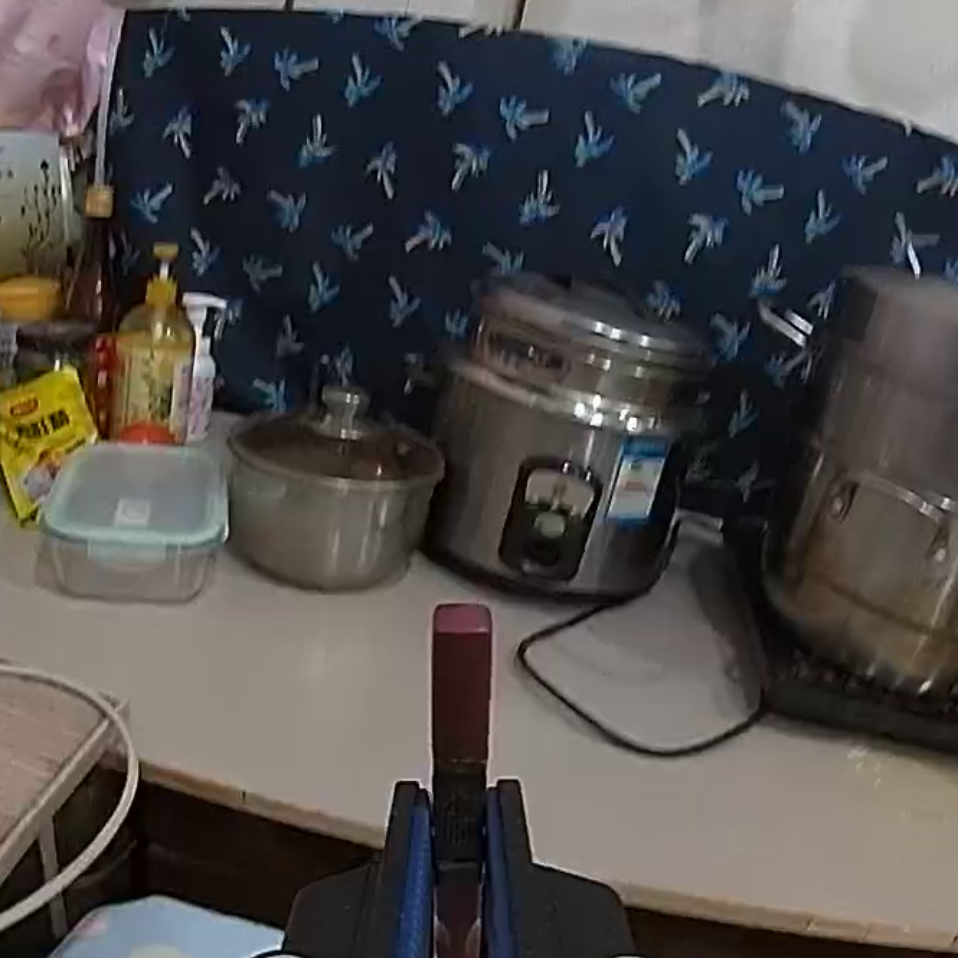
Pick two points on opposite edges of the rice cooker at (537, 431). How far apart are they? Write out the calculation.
Actual span ~ 22.4 cm
Edges: (438, 410), (684, 464)
Span in the image = sqrt((684 - 438)**2 + (464 - 410)**2) = 252 px
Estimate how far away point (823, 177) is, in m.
0.837
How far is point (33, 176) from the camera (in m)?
0.859
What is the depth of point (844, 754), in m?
0.673
